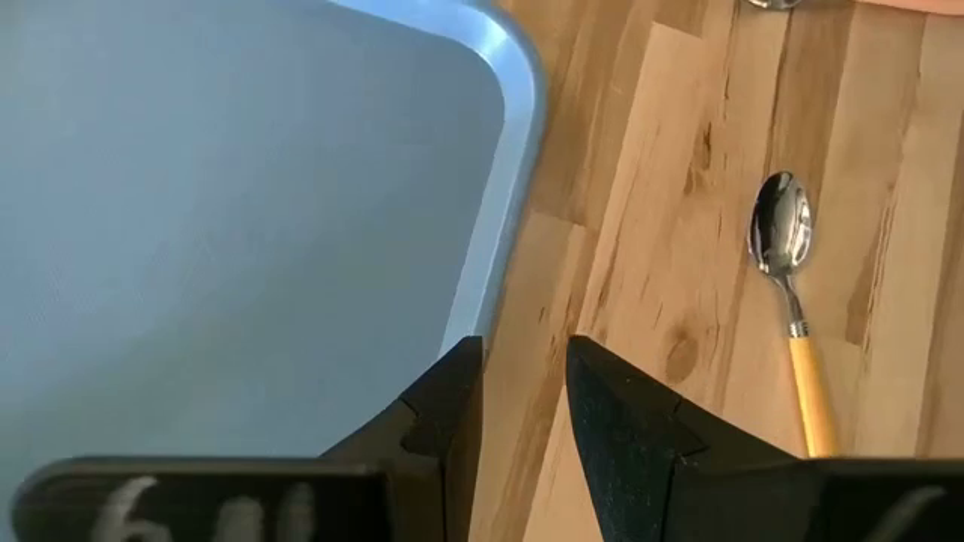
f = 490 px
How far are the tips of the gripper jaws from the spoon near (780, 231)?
Approximately 0.246 m
